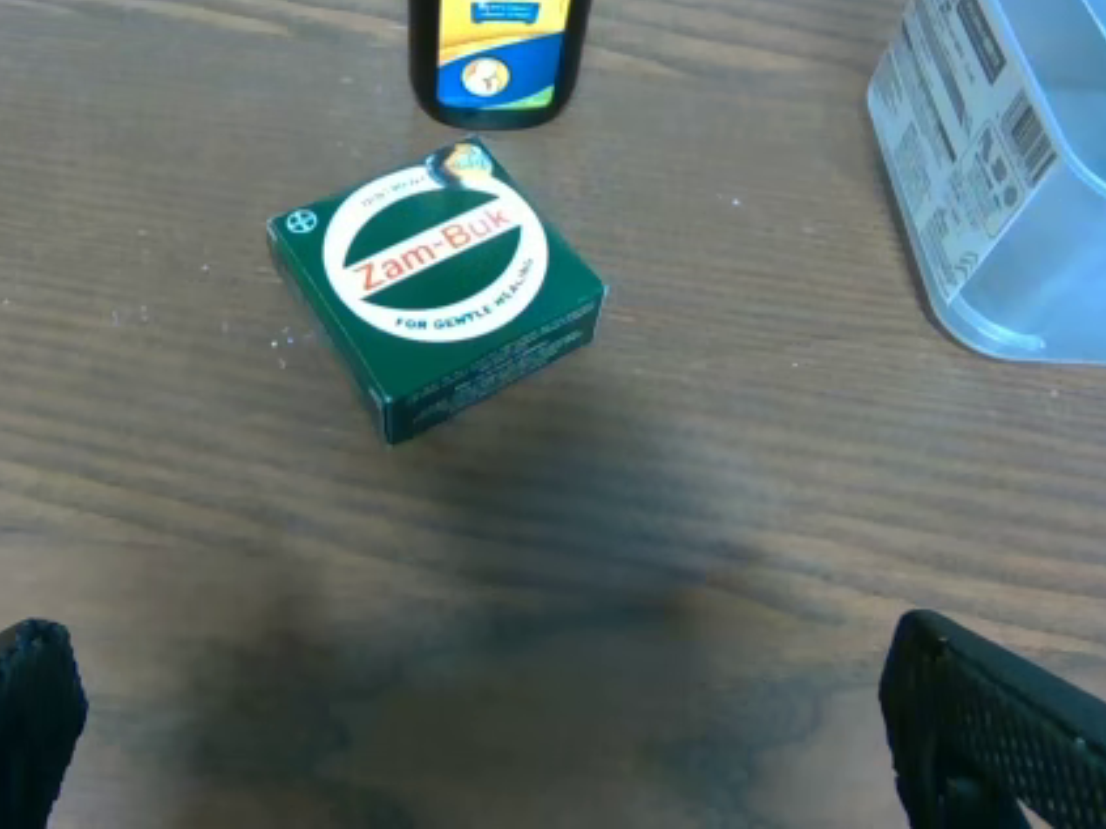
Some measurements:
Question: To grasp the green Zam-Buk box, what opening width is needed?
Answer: 0.062 meters

